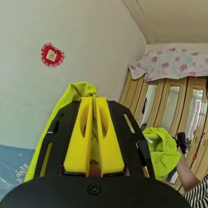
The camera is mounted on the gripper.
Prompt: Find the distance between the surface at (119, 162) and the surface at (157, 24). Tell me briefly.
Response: Somewhere around 10.5 feet.

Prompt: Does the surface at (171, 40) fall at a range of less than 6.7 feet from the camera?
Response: nope

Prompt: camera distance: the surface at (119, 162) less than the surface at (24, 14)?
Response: yep

